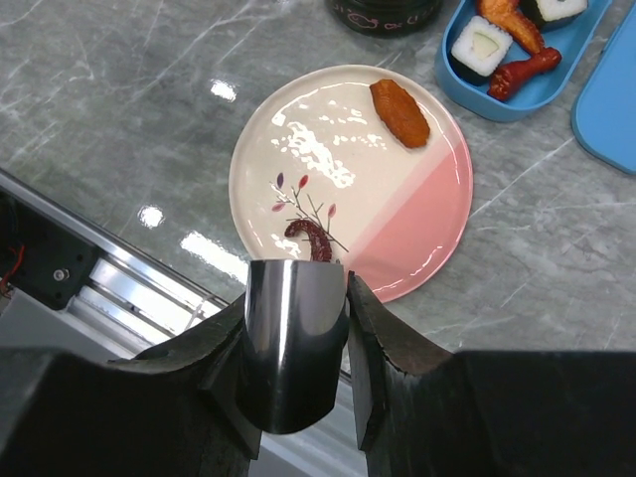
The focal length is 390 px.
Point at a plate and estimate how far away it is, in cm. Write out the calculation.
Position in the image: (316, 156)
Opposite edges: (239, 137), (467, 213)
Size in the image = √((467 − 239)² + (213 − 137)²) = 240 px
True size ≈ 20.7 cm
Distance from the camera = focal length × true size ÷ size in the image = 390 × 20.7 ÷ 240 = 33.6 cm
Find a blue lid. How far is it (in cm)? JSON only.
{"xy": [603, 111], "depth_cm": 33.1}
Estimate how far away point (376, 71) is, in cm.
33.3
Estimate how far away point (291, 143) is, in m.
0.35
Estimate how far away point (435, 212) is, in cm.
33.7
